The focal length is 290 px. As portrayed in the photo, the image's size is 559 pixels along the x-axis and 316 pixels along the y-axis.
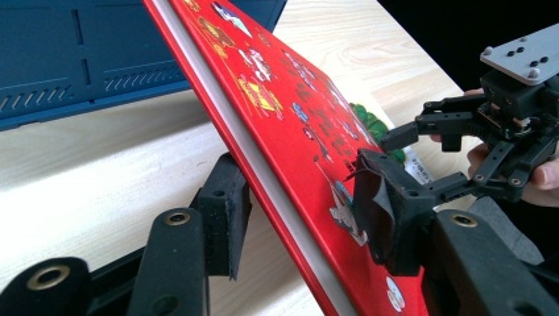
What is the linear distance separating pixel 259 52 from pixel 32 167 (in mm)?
163

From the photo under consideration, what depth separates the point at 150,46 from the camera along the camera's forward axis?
0.685 feet

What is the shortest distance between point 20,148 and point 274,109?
0.182 m

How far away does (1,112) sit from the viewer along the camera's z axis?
182mm

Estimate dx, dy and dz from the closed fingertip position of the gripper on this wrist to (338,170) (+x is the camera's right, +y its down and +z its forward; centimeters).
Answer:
(1.8, -0.2, 2.3)

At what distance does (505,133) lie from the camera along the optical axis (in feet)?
0.773

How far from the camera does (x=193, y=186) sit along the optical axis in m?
0.220

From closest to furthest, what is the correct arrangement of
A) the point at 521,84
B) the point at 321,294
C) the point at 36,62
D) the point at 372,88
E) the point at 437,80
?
the point at 321,294 < the point at 36,62 < the point at 521,84 < the point at 372,88 < the point at 437,80

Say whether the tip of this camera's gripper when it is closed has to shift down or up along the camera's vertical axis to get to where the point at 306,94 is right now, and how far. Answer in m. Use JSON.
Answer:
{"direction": "up", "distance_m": 0.051}

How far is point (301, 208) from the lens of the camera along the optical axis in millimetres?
79

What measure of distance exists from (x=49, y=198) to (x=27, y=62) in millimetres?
82

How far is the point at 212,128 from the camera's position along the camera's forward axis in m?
0.254

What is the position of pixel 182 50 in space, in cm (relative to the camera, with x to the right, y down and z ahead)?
(-3.2, -3.6, 9.5)

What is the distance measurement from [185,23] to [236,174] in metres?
0.056

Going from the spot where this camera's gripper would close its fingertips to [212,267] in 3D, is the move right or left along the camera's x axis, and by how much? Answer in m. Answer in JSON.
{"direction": "left", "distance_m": 0.027}

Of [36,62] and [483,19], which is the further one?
[483,19]

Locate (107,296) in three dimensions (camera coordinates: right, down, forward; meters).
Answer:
(-0.036, 0.029, 0.060)

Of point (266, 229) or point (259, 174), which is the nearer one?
point (259, 174)

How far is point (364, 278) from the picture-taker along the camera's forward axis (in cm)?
8.1

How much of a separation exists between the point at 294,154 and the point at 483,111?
24.5 centimetres

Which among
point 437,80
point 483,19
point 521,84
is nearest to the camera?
point 521,84

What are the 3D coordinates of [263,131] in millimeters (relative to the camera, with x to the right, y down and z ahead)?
(-5, -9, 90)

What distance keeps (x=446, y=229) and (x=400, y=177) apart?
0.024 meters

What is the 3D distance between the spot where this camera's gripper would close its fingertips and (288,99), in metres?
0.055

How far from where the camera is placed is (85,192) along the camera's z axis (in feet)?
0.617

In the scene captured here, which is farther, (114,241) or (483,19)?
(483,19)

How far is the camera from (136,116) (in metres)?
0.230
